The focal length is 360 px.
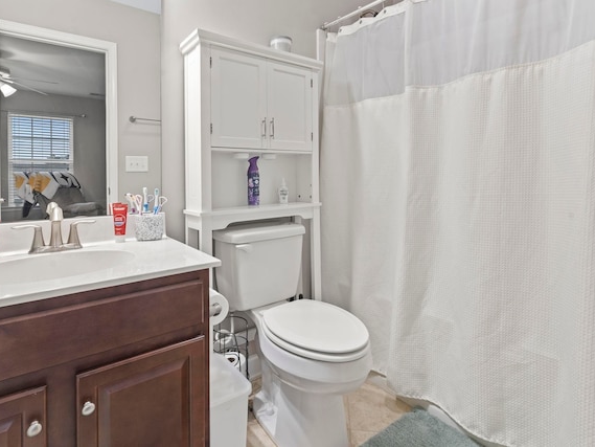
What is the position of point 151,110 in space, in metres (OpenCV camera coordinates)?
(-0.60, -0.47, 1.47)

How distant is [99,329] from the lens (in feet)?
2.92

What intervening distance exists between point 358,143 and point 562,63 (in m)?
0.87

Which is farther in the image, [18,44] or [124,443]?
[18,44]

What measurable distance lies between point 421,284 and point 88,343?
1.30 meters

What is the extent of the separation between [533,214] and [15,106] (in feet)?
6.04

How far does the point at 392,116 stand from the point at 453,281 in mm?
794

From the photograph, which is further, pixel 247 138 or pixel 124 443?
pixel 247 138

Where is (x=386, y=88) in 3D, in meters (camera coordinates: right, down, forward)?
(0.42, -0.64, 1.73)

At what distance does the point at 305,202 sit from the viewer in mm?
1943

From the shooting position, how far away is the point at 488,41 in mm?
1369

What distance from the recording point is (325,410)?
139cm

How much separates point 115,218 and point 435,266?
4.36 feet

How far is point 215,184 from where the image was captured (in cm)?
171

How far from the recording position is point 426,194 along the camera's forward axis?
1.58 metres

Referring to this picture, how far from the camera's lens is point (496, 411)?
1.39 meters

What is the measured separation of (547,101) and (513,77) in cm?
14

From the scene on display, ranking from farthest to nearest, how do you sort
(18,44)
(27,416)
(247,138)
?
(247,138), (18,44), (27,416)

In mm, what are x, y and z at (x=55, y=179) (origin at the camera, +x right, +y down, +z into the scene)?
(-875, -159, 1281)

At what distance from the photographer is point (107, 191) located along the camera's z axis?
4.54ft

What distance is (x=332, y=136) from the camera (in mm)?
1947

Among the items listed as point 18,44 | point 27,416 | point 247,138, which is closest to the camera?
point 27,416

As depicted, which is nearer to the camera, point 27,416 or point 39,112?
point 27,416
